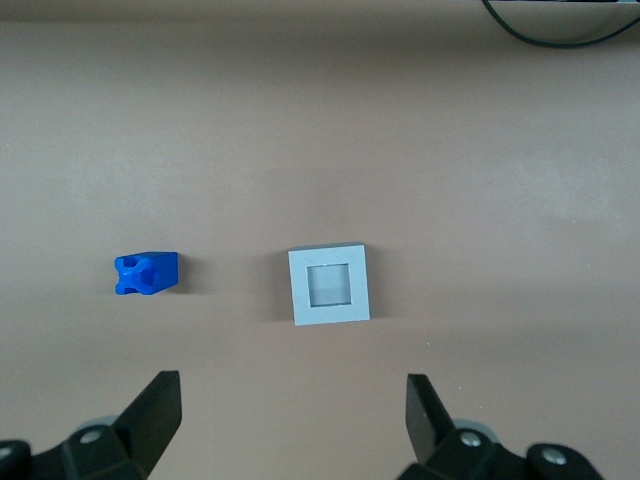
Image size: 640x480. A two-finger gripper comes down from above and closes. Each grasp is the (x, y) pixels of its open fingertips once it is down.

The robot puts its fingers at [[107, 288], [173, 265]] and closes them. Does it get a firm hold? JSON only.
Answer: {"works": true}

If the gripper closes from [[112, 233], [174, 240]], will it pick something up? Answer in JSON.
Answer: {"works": false, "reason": "misses"}

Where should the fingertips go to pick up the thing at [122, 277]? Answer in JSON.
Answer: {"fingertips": [[135, 238], [139, 307]]}

